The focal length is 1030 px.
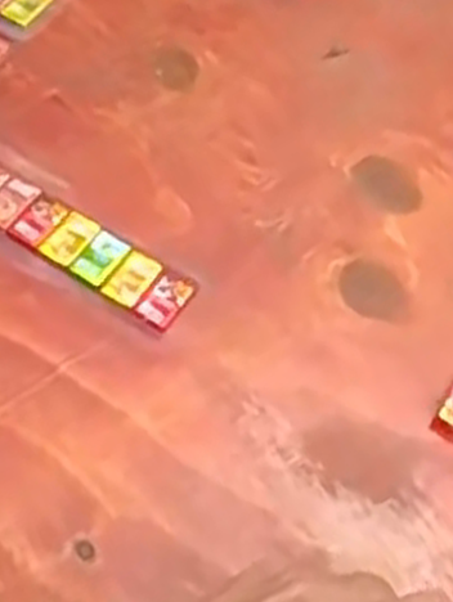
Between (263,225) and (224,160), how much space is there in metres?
0.040

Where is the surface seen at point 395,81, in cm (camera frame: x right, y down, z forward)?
(8.8, -11.4, 52.6)

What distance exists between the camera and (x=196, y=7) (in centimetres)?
53.9

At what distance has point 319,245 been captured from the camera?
47.5cm

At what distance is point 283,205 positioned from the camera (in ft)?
1.590

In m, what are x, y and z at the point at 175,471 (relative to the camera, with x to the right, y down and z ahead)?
(-0.020, 0.065, 0.418)

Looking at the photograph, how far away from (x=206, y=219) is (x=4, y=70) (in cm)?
13.3

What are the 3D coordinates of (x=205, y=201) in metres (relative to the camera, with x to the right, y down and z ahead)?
(-0.010, -0.047, 0.482)

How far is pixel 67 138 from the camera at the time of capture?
496 millimetres

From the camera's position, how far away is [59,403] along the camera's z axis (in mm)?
428

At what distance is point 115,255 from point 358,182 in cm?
12.4

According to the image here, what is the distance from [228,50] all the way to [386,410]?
20.9 cm

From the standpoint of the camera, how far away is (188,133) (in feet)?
1.645

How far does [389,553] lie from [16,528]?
0.141 meters

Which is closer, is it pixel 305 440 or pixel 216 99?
pixel 305 440

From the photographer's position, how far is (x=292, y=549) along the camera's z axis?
408 millimetres

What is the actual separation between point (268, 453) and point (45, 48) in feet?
0.782

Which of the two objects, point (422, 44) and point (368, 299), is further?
point (422, 44)

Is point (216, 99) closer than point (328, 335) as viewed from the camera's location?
No

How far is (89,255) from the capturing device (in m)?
0.454

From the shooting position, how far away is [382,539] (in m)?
0.413
